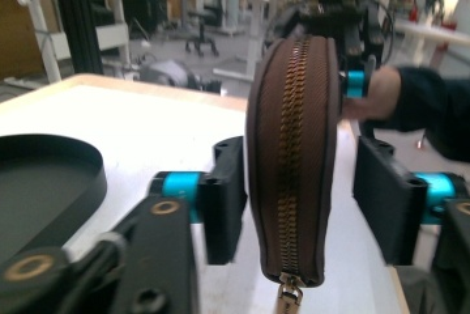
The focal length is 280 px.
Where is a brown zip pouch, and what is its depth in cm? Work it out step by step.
Pixel: (295, 93)
Endpoints: (248, 166), (331, 174)
Size in pixels = sqrt((331 - 248)^2 + (174 - 166)^2) = 83 px
Real size: about 2.6 cm
Depth = focal length * real size / size in pixels = 280 * 2.6 / 83 = 8.8 cm
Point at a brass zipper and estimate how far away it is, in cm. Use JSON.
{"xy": [290, 151], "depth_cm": 8.4}
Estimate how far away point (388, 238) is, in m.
0.087
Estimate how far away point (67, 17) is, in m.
1.066
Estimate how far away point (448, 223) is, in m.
0.070
